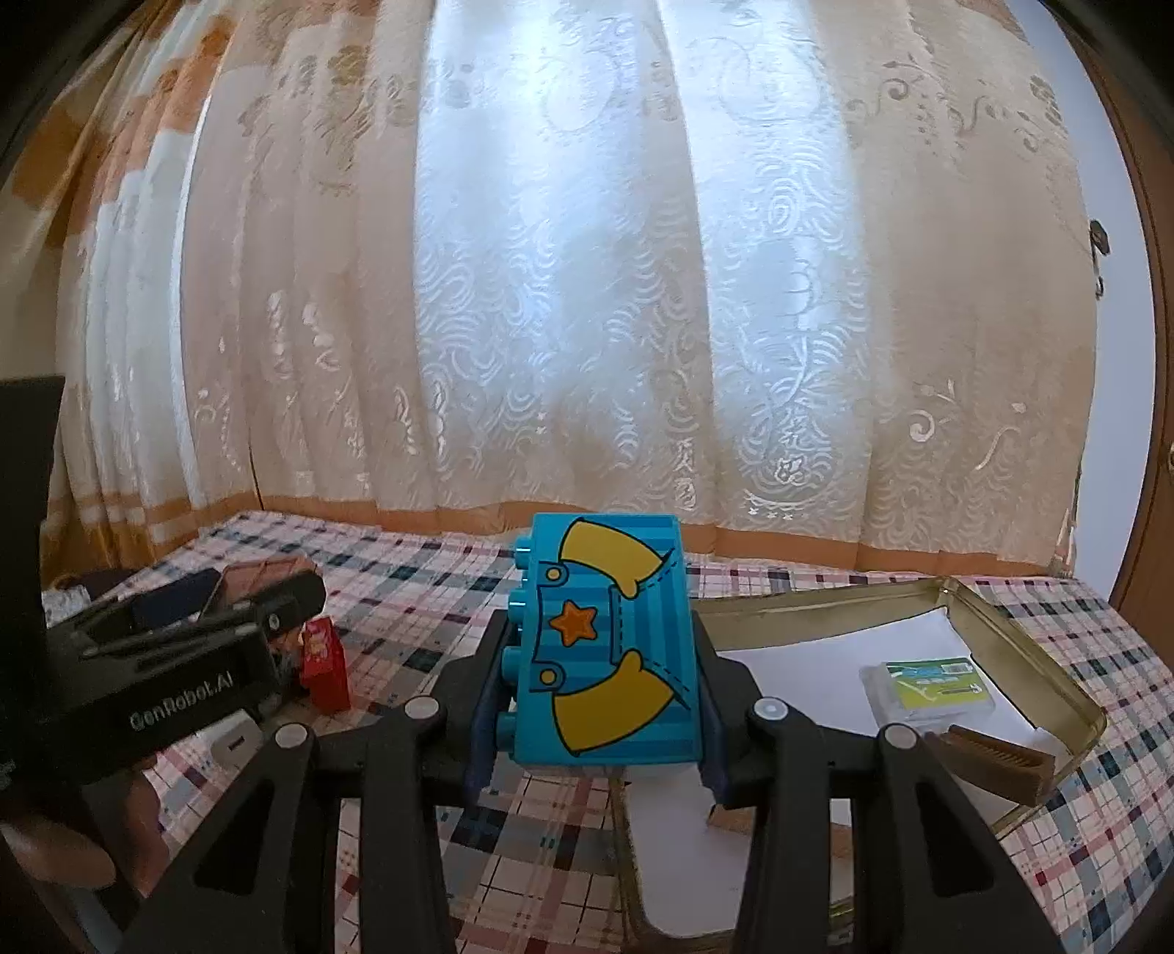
The distance from the camera to the small green-and-white pack is 7.7 in.
From where the picture was taken, the turquoise toy brick is about 3.7 in away.
For the turquoise toy brick, the width is 1.5 in.
Between the small green-and-white pack @ (932, 686) and the turquoise toy brick @ (604, 643), the distance is 9.3 in.
